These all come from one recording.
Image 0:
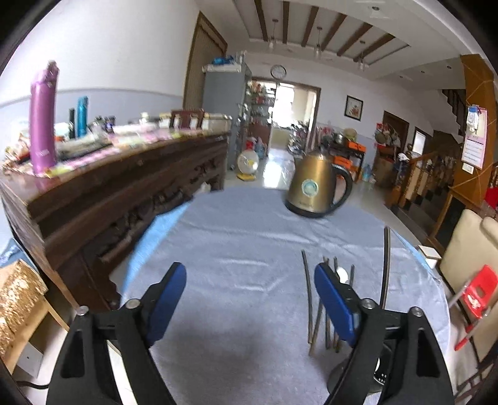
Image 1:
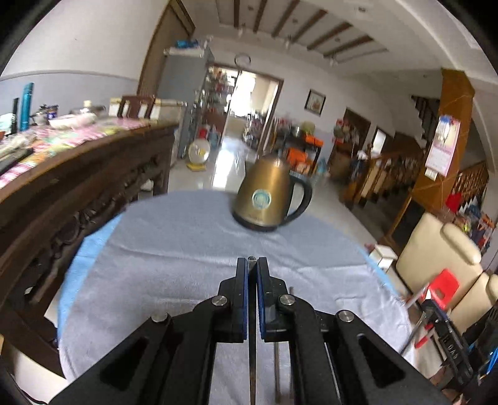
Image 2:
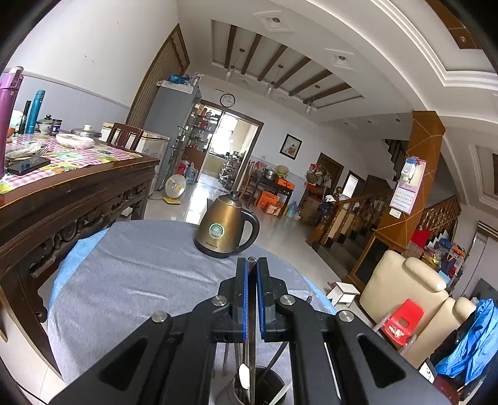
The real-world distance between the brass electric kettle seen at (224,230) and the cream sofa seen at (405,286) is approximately 1.77m.
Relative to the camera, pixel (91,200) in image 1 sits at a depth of 0.32m.
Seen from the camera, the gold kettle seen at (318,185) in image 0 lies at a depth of 0.57m.
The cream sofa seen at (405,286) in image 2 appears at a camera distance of 1.24m.
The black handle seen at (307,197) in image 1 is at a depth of 0.54m.
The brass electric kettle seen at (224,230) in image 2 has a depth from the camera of 0.65m.
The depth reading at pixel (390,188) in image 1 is 2.87m.
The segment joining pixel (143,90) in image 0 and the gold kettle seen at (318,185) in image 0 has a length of 1.80m.
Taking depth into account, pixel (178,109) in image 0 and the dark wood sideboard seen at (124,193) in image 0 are 2.30m apart.
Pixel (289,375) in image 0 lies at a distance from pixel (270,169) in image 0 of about 3.41m.
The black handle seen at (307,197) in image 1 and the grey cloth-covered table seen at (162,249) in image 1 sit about 0.42m from each other.
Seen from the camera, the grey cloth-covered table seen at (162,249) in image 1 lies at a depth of 0.38m.
